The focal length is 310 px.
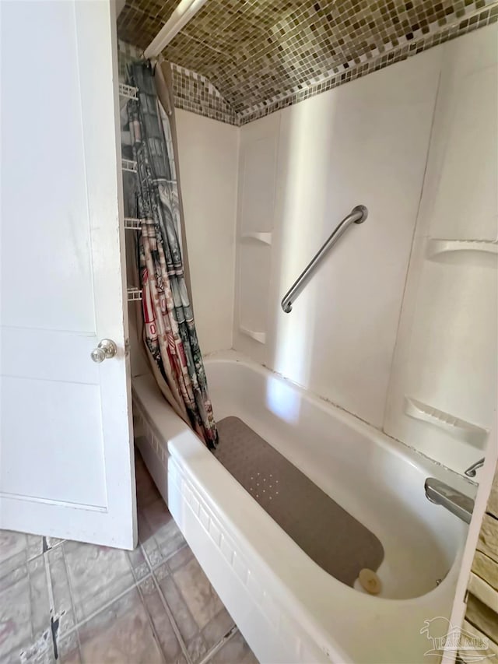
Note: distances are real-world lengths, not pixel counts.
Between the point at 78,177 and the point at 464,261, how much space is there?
4.37 feet

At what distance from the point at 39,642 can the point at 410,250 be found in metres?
1.92

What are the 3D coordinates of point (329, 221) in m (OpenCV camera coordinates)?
(0.40, -0.55, 1.51)

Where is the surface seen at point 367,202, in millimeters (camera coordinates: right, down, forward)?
(523, -572, 1347)

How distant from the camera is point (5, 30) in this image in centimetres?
89

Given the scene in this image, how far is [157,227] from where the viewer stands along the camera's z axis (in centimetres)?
132

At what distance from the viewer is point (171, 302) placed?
1357 mm

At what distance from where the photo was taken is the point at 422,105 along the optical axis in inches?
44.7

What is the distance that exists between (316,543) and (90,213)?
1.53m

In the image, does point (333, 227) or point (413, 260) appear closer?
point (413, 260)

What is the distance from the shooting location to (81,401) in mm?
1152

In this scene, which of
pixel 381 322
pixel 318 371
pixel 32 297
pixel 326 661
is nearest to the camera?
pixel 326 661

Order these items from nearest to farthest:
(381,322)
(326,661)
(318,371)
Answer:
1. (326,661)
2. (381,322)
3. (318,371)

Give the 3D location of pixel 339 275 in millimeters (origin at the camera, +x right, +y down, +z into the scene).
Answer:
(447, -280, 1507)

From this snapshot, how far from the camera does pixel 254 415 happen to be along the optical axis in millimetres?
2033

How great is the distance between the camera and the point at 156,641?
1.03 m

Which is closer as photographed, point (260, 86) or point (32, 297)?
point (32, 297)

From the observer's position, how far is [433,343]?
1.21 meters

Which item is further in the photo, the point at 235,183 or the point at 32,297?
the point at 235,183

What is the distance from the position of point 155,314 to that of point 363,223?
1013 mm

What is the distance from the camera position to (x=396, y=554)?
1246 mm

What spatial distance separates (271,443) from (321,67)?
1.95 metres

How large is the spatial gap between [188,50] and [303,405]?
1892 mm
